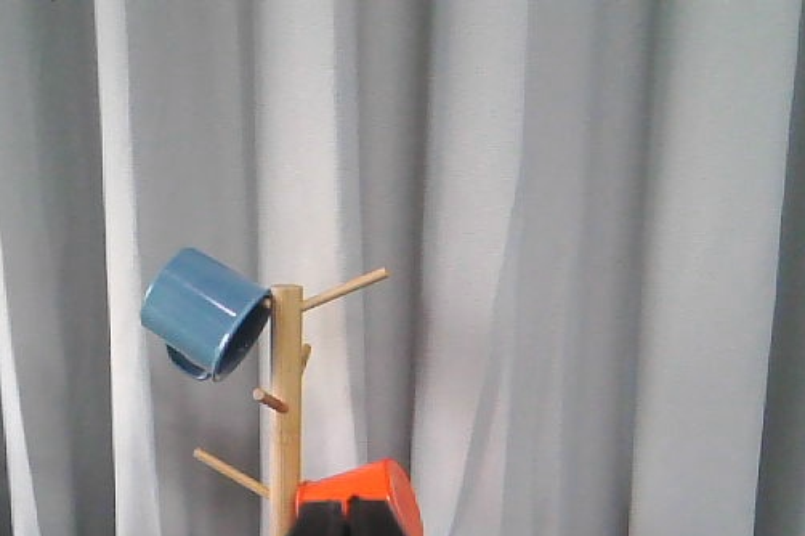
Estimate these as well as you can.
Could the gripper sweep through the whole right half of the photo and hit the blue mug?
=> No.
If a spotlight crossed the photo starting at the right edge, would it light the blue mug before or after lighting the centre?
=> After.
